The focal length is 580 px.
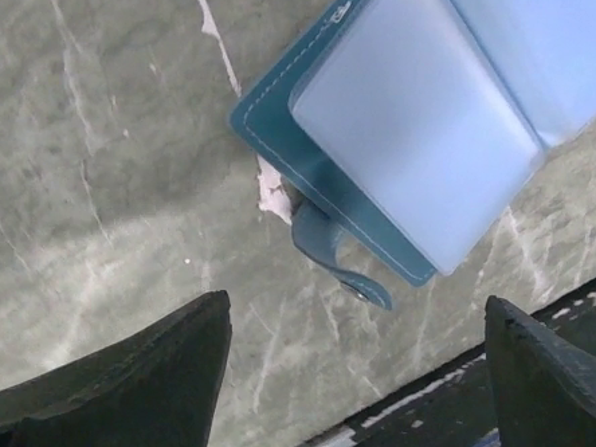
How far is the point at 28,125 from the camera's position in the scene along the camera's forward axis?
16.1 cm

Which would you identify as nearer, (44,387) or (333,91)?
(44,387)

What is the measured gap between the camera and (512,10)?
178mm

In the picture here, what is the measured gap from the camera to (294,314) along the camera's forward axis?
21.6 centimetres

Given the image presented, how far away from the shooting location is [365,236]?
0.203 m

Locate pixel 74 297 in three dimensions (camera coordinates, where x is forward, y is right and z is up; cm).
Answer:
(18.5, -6.7, -2.3)

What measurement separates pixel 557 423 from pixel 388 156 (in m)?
0.108

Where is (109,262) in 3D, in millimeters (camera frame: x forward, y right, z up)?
(184, -56, -12)

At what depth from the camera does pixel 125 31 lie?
15.8 centimetres

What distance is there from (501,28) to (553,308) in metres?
0.150

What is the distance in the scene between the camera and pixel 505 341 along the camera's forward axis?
0.116 meters

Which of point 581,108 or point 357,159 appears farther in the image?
point 581,108

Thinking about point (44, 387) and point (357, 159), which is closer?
point (44, 387)

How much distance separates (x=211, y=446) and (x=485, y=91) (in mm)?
168

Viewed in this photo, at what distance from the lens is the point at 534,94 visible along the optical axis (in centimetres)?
19.6

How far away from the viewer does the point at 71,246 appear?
17.8cm

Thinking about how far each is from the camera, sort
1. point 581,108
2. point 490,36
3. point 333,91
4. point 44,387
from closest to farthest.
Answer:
point 44,387 < point 333,91 < point 490,36 < point 581,108

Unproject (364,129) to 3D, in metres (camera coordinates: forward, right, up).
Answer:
(0.169, 0.020, 0.027)

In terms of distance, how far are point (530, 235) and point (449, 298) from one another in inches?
1.79

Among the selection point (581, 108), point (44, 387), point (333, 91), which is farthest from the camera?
point (581, 108)

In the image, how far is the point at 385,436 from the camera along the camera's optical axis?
266 mm

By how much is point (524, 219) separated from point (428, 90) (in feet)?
0.293

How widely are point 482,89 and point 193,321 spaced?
0.401 ft
